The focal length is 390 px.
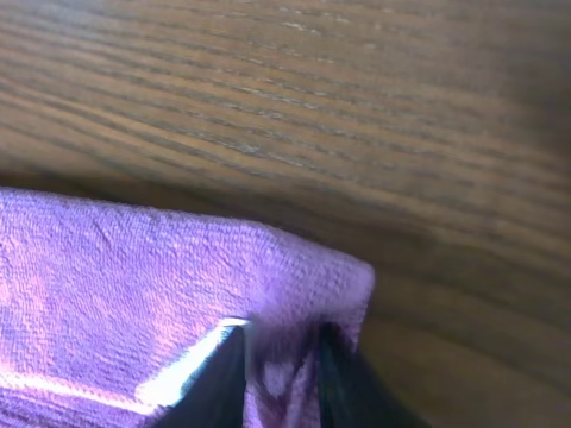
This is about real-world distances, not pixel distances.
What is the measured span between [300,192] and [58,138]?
0.326 feet

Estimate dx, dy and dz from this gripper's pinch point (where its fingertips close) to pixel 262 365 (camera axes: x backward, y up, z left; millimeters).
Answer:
(-4, -5, 3)

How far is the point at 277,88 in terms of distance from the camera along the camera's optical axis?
136 millimetres

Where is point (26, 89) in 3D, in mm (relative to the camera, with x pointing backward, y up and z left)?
(-157, 52, 108)

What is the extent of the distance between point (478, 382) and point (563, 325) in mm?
28

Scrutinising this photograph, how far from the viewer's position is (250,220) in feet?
0.42

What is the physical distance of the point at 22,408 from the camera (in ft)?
0.40

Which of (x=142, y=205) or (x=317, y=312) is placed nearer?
(x=317, y=312)

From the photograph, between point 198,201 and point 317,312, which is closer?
point 317,312

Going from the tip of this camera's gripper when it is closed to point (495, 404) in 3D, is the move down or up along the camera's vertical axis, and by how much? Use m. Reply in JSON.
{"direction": "down", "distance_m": 0.018}

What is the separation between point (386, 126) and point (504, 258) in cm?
5.4

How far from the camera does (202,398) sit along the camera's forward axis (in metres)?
0.06

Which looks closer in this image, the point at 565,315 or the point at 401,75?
the point at 565,315

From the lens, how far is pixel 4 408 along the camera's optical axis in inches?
4.78

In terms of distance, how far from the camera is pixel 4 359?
0.394 feet

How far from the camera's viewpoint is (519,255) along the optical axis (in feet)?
0.37

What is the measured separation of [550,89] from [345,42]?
0.217 ft

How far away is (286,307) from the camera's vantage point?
100mm

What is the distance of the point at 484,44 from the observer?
0.412 ft

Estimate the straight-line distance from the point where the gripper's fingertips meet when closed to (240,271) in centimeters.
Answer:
2.4

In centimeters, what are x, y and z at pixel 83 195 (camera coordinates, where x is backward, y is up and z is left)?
(-14.2, 0.7, 7.5)

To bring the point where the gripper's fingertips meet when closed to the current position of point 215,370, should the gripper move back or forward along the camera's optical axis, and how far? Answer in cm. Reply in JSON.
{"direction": "back", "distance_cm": 2.2}

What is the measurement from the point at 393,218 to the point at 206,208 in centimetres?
6.2

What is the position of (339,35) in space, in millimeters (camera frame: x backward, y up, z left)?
(-136, 63, -19)

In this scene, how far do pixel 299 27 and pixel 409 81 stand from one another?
0.04m
